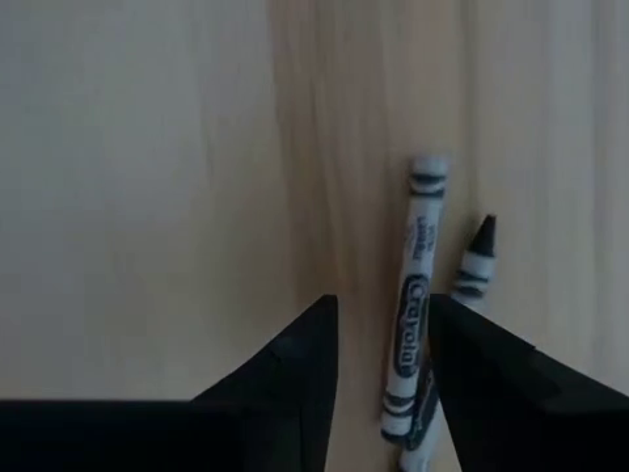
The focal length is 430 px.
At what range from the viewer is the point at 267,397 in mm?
58

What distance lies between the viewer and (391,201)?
0.372 feet

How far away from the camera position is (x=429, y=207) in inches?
4.32

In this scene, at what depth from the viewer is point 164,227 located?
0.109 metres

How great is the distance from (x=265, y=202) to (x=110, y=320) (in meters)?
0.050

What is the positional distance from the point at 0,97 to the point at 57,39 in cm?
1.9

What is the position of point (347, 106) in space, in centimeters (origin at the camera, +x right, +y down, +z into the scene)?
(0.9, -3.3, 10.8)

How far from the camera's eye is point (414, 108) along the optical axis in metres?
0.110

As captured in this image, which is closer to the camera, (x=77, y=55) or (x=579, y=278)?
(x=77, y=55)

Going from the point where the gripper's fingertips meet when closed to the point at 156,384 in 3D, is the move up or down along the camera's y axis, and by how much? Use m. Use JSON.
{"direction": "down", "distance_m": 0.021}

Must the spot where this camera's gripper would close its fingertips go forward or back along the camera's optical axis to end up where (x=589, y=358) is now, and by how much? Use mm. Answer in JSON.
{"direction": "forward", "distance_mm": 19}

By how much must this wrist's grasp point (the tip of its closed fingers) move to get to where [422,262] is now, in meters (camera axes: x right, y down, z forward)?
(0.011, -0.012, 0.003)

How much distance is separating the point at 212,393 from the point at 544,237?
10.2cm

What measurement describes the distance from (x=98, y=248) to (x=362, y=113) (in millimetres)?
74

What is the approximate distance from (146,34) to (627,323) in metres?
0.158

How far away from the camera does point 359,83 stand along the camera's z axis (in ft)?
0.353

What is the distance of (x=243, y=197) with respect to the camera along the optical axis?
11.0cm

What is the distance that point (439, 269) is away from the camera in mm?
118

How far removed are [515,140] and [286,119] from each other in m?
0.063

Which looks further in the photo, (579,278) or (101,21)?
(579,278)

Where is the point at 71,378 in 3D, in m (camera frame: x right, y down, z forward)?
(-0.063, 0.037, 0.113)

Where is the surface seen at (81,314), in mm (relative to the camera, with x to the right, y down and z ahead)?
(-59, 20, 111)

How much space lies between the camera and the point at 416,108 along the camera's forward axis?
4.32 inches

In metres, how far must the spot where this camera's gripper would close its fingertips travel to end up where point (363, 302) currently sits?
0.010
